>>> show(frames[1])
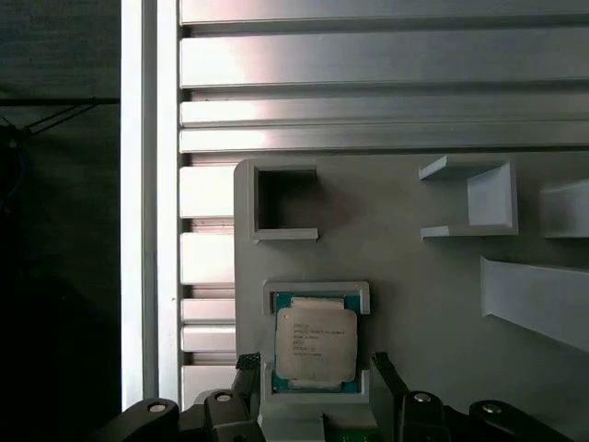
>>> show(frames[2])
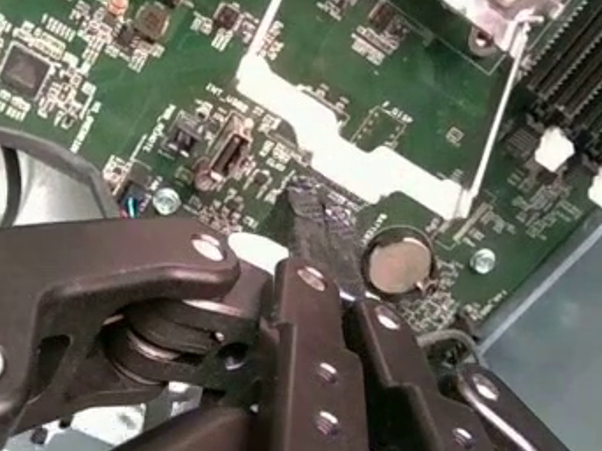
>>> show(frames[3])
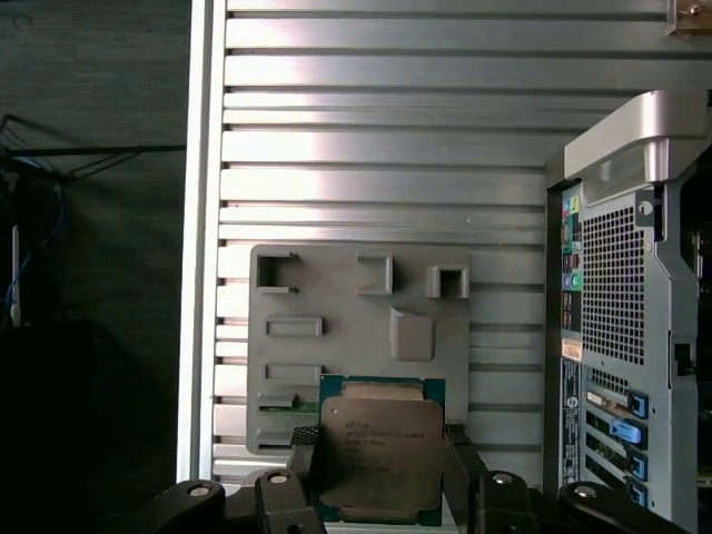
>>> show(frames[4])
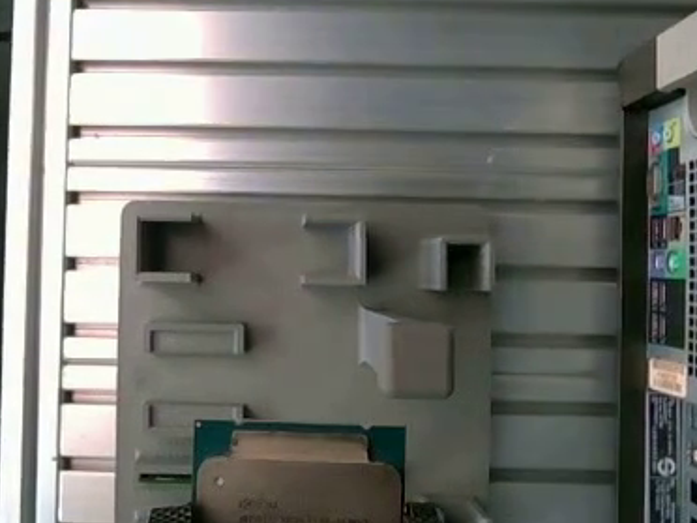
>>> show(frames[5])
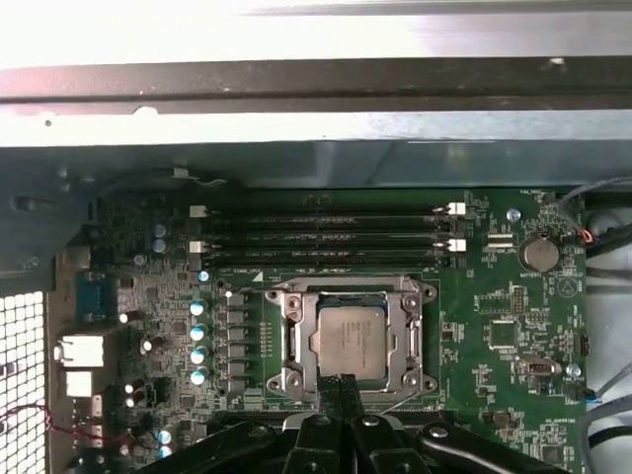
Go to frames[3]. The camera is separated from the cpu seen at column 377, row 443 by 152 mm.
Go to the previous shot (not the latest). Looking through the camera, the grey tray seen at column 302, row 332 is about 437 mm away.
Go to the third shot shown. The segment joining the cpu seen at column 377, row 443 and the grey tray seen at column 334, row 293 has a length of 290 mm.
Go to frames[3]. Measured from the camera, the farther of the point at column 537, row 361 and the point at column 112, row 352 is the point at column 112, row 352.
